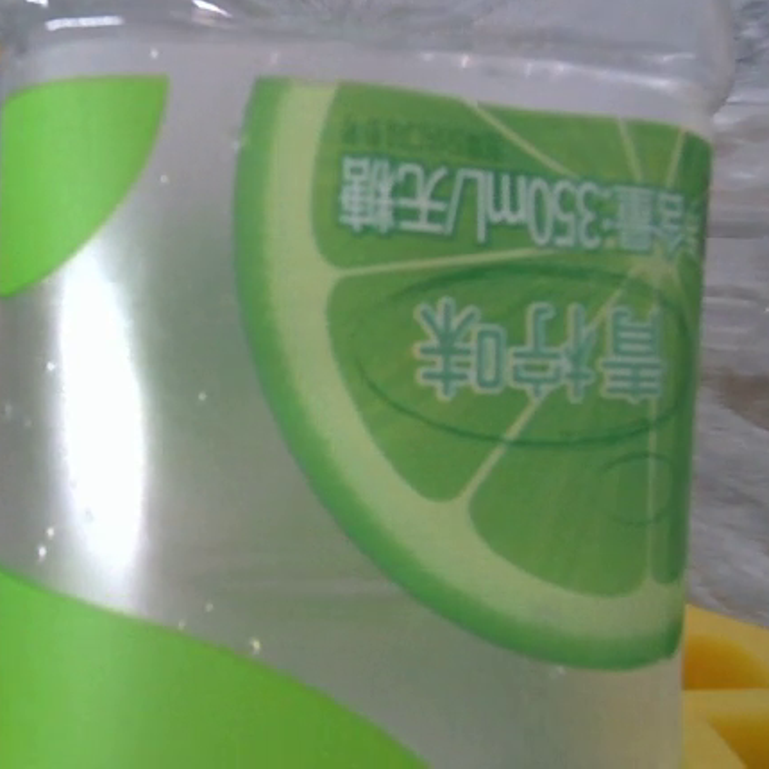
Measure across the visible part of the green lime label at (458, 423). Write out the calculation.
Physical size ≈ 4.0 cm
Edges: (446, 616), (478, 104)
Size in the image = √((478 - 446)² + (616 - 104)²) = 513 px
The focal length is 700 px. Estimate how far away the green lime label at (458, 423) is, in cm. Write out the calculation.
Distance from the camera = focal length × physical size / size in the image = 700 × 4.0 / 513 = 5.5 cm
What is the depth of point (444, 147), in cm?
5.5
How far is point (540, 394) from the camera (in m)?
0.06
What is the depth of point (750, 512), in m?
0.30
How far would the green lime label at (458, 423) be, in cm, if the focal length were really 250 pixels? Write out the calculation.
Distance from the camera = focal length × physical size / size in the image = 250 × 4.0 / 513 = 1.9 cm
